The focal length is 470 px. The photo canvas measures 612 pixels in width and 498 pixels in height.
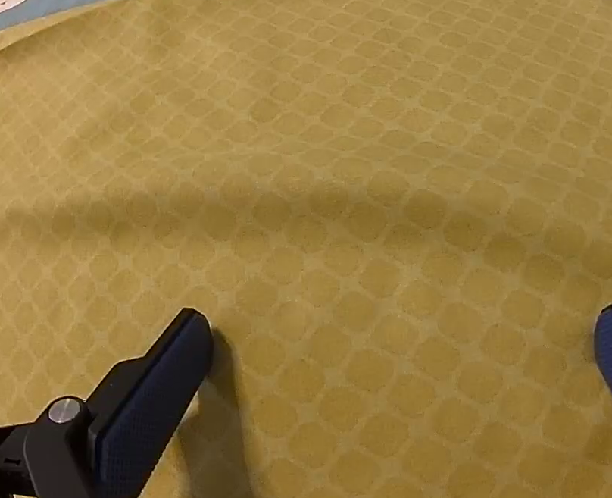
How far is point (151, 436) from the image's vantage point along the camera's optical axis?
3.38 inches

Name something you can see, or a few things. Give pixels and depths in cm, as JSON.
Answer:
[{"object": "yellow blanket", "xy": [398, 153], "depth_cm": 13.4}]

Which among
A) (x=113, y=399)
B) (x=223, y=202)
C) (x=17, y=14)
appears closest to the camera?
(x=113, y=399)

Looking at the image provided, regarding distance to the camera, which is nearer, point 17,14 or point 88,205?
point 88,205

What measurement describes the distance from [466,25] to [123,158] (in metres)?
0.141

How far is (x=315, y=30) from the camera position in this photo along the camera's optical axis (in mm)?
174

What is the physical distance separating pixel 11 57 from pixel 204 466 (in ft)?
0.767

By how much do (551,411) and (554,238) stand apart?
0.047 m

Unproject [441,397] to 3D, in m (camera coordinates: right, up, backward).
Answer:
(0.030, -0.036, -0.102)

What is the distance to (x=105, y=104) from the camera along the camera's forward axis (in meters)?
0.176

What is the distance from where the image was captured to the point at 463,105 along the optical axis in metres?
0.139

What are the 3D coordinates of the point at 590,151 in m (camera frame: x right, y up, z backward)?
(0.086, 0.028, -0.120)

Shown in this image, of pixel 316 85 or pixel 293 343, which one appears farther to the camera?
pixel 316 85

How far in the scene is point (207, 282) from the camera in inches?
5.04

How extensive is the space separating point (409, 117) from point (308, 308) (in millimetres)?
69

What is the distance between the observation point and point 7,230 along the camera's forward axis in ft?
0.505

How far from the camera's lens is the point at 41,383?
0.403 feet

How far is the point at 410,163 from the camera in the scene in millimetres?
131
